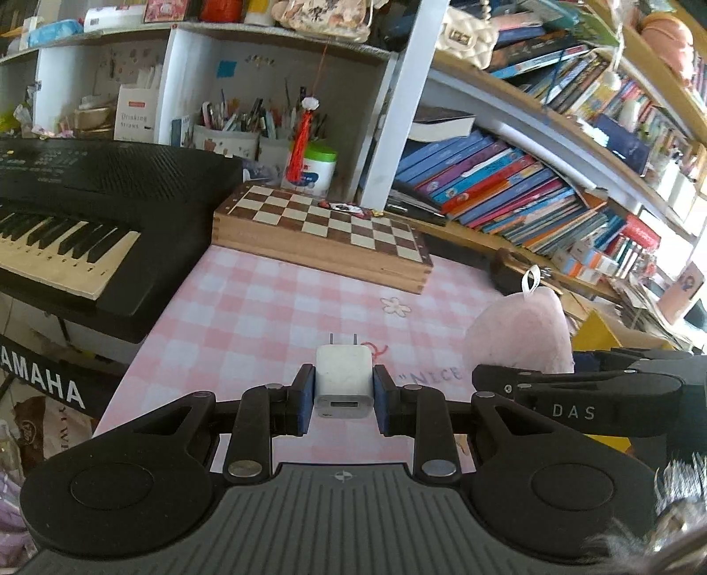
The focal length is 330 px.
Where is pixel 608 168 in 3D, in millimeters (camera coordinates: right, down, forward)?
(592, -280, 511)

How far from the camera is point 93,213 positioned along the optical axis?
344 millimetres

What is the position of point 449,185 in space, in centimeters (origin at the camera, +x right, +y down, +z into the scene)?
(20.5, -20.7, 58.4)

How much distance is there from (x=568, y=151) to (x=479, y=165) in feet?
0.86

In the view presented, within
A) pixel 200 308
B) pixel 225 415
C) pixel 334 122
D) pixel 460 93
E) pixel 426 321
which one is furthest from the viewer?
pixel 334 122

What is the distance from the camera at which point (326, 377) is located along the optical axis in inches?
5.47

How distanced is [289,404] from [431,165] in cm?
57.3

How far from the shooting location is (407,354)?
339mm

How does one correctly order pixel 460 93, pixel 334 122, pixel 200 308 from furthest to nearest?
1. pixel 334 122
2. pixel 460 93
3. pixel 200 308

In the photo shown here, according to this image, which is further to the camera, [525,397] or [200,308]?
[200,308]

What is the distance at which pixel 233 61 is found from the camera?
61.5 centimetres

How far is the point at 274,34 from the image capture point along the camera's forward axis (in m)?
0.42

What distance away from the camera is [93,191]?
1.186ft

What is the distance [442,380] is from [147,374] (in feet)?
0.91

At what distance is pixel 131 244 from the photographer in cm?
32.3

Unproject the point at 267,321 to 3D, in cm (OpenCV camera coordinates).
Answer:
(-7.3, 2.6, 32.3)

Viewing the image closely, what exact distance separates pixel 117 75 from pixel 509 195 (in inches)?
40.32

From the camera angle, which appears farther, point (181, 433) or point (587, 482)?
point (181, 433)

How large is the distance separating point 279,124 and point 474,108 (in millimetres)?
418

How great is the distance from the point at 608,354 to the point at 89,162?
711 mm

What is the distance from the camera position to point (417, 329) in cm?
37.8

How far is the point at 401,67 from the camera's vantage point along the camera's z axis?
1.286ft

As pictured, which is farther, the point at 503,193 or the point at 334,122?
the point at 334,122
